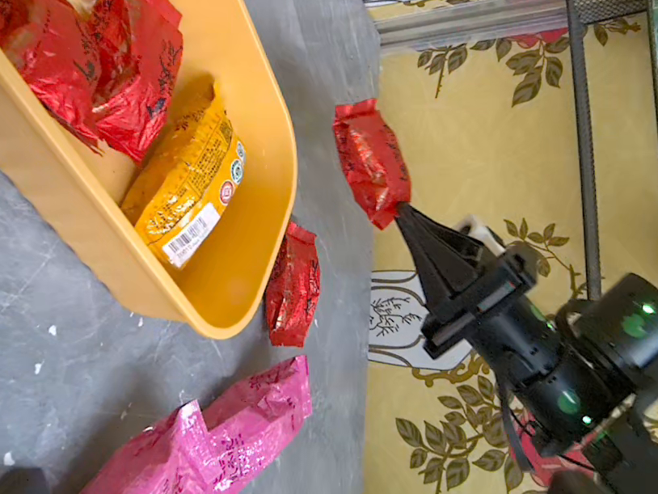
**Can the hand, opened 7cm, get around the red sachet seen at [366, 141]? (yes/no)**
Yes.

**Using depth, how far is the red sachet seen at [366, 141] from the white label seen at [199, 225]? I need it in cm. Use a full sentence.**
The 3D distance between the red sachet seen at [366, 141] and the white label seen at [199, 225] comes to 16.2cm.

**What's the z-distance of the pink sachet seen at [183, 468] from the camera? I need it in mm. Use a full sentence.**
From where the picture was taken, the pink sachet seen at [183, 468] is about 297mm away.

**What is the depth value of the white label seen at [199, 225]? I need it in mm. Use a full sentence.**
The z-distance from the camera to the white label seen at [199, 225] is 334mm.

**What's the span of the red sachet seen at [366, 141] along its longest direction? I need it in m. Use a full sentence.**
The estimated length of the red sachet seen at [366, 141] is 0.094m.

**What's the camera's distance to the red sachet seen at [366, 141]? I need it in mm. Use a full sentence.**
Relative to the camera, the red sachet seen at [366, 141] sits at a depth of 430mm.

